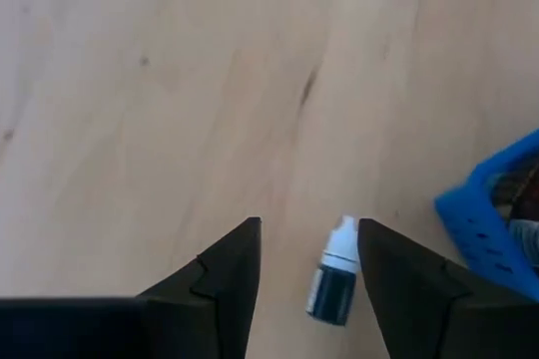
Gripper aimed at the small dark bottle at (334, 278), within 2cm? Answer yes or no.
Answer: No.
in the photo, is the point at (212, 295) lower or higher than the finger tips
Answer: Lower.
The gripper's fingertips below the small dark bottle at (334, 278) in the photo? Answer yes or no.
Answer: No.
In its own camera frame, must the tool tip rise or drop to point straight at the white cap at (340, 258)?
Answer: down
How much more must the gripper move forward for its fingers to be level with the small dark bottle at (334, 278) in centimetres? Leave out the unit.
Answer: 3
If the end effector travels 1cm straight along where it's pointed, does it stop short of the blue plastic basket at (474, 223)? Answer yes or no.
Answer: Yes.
